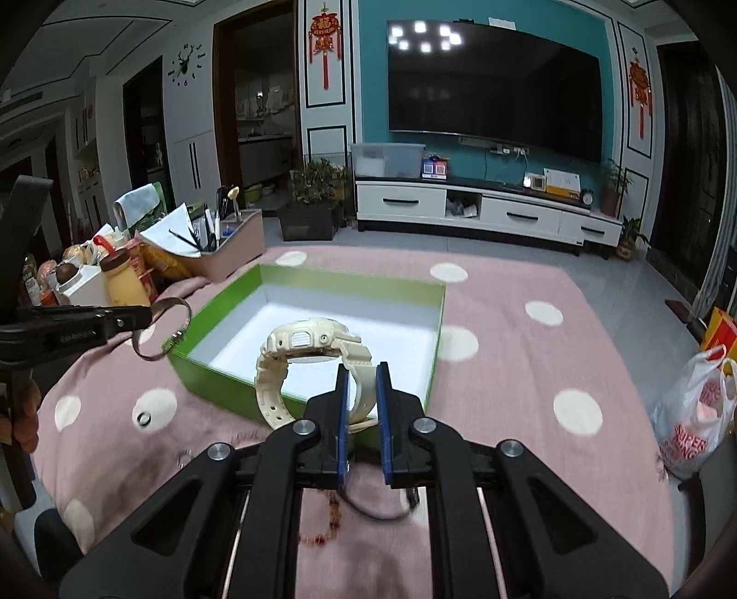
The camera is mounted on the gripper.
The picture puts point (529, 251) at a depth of 5.6 ft.
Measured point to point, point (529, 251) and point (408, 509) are 6.4 ft apart.
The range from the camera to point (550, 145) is 4.9 ft.
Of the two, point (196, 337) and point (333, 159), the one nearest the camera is point (196, 337).
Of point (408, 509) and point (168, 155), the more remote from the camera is point (168, 155).
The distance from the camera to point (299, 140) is 6.5 ft.
